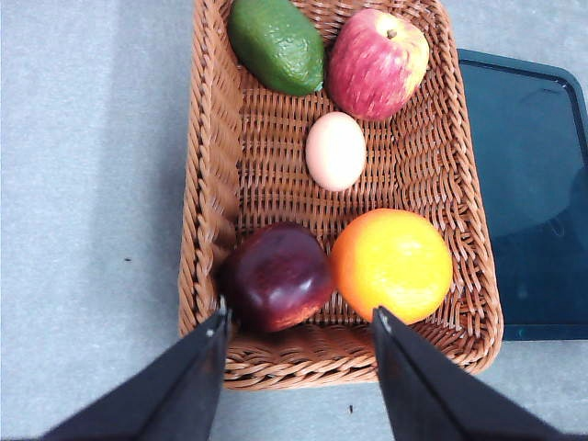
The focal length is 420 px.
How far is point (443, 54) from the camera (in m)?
0.326
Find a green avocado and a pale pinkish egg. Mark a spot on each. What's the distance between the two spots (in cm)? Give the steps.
Green avocado: pixel (277, 41), depth ≈ 28.9 cm
Pale pinkish egg: pixel (335, 142), depth ≈ 29.1 cm
Offset in the image plane ≈ 8.0 cm
Depth offset = 29.1 - 28.9 = 0.2 cm
Distance = √(offset in the image plane² + depth offset²) = √(8.0² + 0.2²) = 8.0 cm
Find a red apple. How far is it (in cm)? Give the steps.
Pixel: (378, 62)
Edges: (334, 45), (416, 86)
Apparent span = √((416 - 334)² + (86 - 45)²) = 92 px
Physical span ≈ 6.6 cm
Distance from the camera = focal length × physical span / apparent span = 420 × 6.6 / 92 = 30.1 cm
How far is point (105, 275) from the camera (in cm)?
27.3
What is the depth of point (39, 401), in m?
0.244
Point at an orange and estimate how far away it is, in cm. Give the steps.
Pixel: (390, 257)
Edges: (350, 224), (435, 309)
Apparent span = √((435 - 350)² + (309 - 224)²) = 120 px
Physical span ≈ 7.4 cm
Distance from the camera = focal length × physical span / apparent span = 420 × 7.4 / 120 = 25.9 cm
